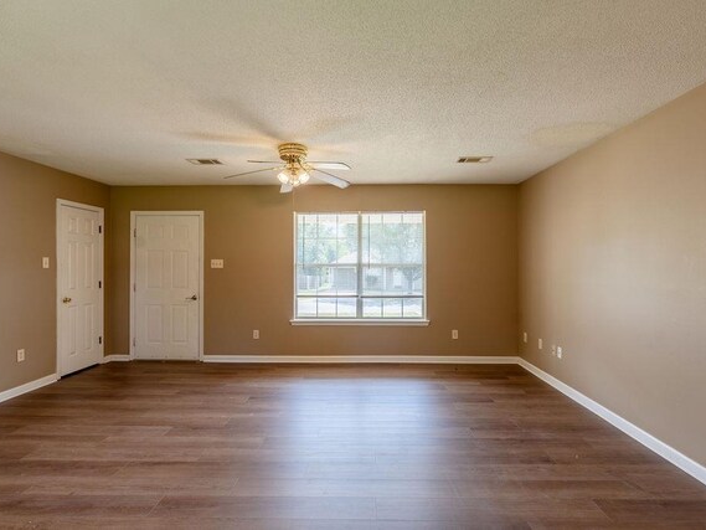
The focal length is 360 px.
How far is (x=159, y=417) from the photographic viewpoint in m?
3.29

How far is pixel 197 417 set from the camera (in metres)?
3.29

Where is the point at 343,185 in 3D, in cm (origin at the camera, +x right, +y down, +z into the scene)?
(-9, -76, 346)

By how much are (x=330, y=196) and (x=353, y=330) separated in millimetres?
1919

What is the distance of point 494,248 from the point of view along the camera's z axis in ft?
16.6

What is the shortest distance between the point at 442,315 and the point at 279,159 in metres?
2.99

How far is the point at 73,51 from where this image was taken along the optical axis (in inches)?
77.7

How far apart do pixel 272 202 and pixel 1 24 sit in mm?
3429

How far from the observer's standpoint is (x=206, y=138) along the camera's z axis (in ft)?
10.7

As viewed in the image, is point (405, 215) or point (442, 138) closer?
point (442, 138)

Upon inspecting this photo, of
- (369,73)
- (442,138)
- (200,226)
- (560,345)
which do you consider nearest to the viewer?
(369,73)

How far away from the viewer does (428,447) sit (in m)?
2.71

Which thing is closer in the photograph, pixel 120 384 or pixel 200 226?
pixel 120 384

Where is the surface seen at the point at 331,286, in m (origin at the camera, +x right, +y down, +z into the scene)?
(-0.30, 0.30, 5.21)

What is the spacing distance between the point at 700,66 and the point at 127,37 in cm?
314

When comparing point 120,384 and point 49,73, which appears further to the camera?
point 120,384

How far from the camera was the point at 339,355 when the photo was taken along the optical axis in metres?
5.10

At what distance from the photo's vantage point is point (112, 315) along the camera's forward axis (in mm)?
5193

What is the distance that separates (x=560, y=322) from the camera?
400 centimetres

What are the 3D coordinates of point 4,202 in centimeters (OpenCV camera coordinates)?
(-350, -63, 370)

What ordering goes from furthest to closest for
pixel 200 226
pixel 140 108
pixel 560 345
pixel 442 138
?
pixel 200 226 > pixel 560 345 > pixel 442 138 > pixel 140 108

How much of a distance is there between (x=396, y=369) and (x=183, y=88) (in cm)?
384

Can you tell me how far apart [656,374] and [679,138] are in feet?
5.51
